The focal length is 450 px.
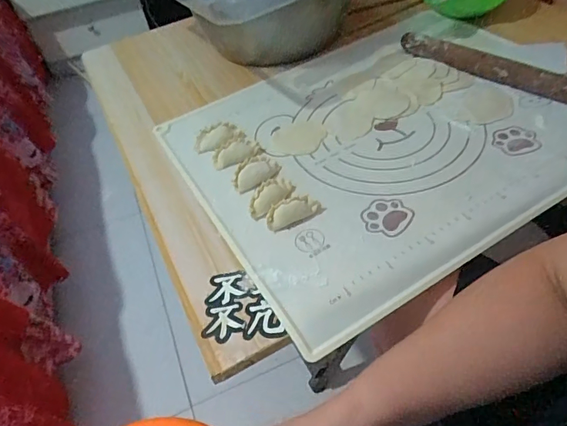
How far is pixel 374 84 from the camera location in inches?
24.02

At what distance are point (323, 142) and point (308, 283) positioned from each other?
204mm

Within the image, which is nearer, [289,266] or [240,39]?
[289,266]

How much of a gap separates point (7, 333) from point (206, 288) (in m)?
0.536

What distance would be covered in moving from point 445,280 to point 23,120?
4.022 feet

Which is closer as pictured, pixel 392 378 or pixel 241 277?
pixel 392 378

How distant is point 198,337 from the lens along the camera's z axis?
39.0cm

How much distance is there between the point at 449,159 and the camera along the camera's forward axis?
0.494m

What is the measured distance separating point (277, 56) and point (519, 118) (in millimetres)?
342

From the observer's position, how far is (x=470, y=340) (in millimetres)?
338

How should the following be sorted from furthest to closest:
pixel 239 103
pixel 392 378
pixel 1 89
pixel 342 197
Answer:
pixel 1 89 → pixel 239 103 → pixel 342 197 → pixel 392 378

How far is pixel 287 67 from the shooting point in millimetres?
697

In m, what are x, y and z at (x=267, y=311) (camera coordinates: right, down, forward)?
(-0.014, 0.087, 0.395)

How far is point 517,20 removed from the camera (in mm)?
706

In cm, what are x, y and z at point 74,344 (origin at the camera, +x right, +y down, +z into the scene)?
(-41.3, 26.1, 89.6)

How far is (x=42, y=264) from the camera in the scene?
98.4 cm

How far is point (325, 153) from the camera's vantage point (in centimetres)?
52.8

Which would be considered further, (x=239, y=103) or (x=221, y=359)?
(x=239, y=103)

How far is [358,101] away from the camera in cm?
59.3

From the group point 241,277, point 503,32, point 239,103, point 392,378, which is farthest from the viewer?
point 503,32

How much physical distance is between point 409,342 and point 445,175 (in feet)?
0.653

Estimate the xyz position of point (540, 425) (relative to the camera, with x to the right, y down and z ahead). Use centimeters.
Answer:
(22.0, 18.2, 37.7)

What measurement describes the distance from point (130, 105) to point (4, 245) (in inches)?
16.75
